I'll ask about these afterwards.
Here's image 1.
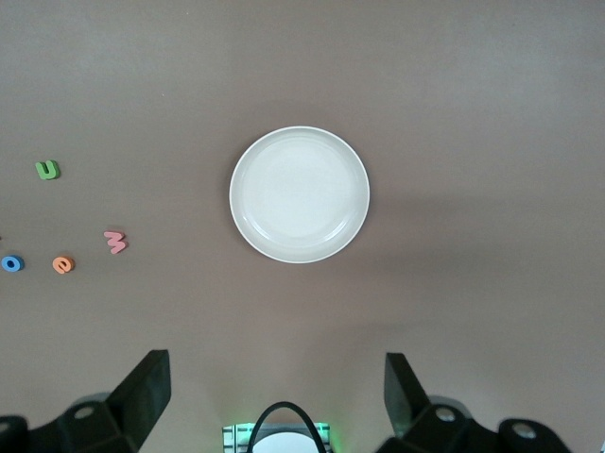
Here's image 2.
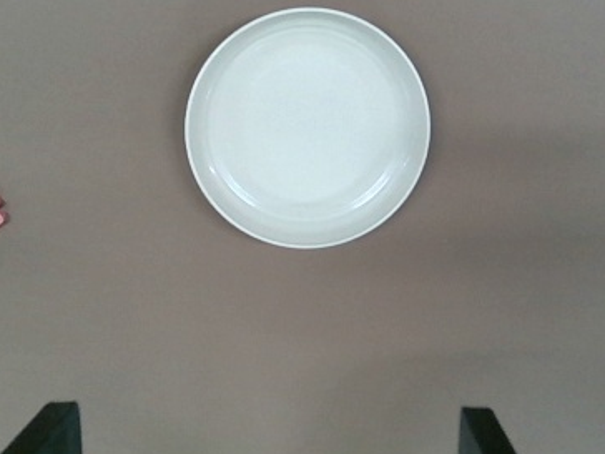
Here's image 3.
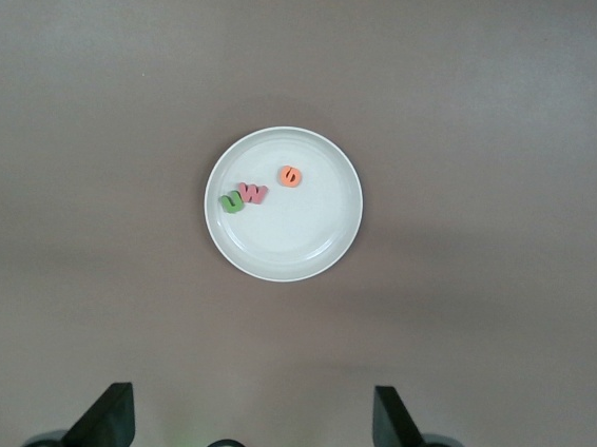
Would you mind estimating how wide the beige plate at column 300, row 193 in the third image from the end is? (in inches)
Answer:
approximately 7.9 inches
